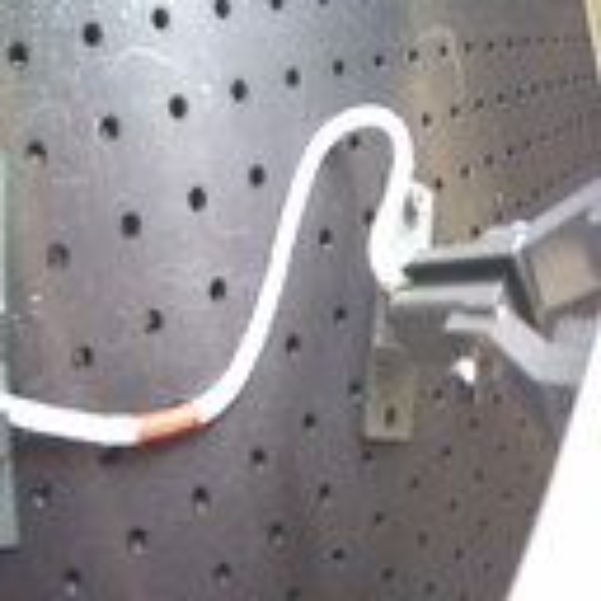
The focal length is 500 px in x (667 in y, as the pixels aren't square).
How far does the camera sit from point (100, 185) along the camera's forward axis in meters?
0.146

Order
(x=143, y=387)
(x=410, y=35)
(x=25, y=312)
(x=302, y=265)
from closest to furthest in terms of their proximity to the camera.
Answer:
(x=25, y=312) < (x=143, y=387) < (x=302, y=265) < (x=410, y=35)

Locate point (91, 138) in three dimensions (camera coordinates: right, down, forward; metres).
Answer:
(-0.068, -0.040, 0.144)

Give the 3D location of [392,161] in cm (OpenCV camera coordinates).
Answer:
(4.0, -4.9, 22.0)

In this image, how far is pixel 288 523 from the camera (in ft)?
0.623

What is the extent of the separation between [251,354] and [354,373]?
0.174 feet

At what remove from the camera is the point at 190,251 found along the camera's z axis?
0.165 m

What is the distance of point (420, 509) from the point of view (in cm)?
23.5

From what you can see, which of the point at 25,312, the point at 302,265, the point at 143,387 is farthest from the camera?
the point at 302,265

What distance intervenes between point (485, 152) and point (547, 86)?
10.5 cm

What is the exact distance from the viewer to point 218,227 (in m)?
0.171

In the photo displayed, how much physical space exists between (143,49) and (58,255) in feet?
0.194

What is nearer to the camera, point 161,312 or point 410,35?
point 161,312

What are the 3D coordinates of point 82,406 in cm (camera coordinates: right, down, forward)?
(-7.0, 2.4, 14.3)

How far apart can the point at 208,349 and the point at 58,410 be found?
0.055 m

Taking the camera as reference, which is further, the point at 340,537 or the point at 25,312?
the point at 340,537

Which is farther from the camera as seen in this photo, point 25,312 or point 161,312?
point 161,312

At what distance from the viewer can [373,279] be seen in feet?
0.700

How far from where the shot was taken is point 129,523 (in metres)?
0.152

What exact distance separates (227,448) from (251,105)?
95 mm

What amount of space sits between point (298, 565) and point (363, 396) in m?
0.061

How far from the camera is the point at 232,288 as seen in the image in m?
0.174

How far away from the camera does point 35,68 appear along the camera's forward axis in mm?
132
